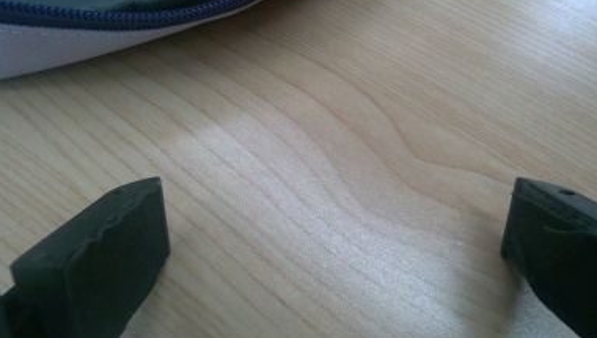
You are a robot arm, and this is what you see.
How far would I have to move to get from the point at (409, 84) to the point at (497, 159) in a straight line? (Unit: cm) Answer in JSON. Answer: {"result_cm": 3.9}
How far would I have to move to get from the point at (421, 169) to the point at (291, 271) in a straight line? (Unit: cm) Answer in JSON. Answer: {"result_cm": 5.1}
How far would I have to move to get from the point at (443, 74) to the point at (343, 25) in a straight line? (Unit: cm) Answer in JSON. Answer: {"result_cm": 4.4}
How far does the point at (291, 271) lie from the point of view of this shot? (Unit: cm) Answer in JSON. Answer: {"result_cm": 9.3}
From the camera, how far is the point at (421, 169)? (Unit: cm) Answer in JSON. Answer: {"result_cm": 10.7}
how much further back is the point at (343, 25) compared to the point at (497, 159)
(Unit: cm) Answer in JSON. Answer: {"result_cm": 2.8}
